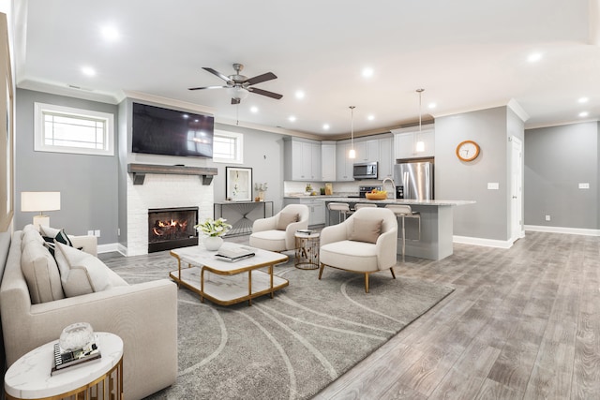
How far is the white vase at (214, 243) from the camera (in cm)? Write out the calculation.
Opposite edges: (204, 242), (223, 242)
True size ~ 21.2 cm
Size in pixels = 223 - 204 = 19 px
Focal length ~ 300 px
Distance = focal length * true size / size in pixels = 300 * 21.2 / 19 = 334.7 cm
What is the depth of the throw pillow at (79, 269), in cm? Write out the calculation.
Opposite edges: (58, 269), (108, 269)
True size ~ 24.9 cm
Size in pixels = 108 - 58 = 50 px
Distance = focal length * true size / size in pixels = 300 * 24.9 / 50 = 149.4 cm
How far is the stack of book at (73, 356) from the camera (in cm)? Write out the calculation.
Opposite edges: (50, 370), (101, 353)
True size ~ 18.8 cm
Size in pixels = sqrt((101 - 50)**2 + (370 - 353)**2) = 54 px
Distance = focal length * true size / size in pixels = 300 * 18.8 / 54 = 104.4 cm
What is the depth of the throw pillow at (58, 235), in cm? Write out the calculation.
Opposite edges: (40, 226), (72, 246)
True size ~ 31.8 cm
Size in pixels = sqrt((72 - 40)**2 + (246 - 226)**2) = 38 px
Distance = focal length * true size / size in pixels = 300 * 31.8 / 38 = 251.1 cm
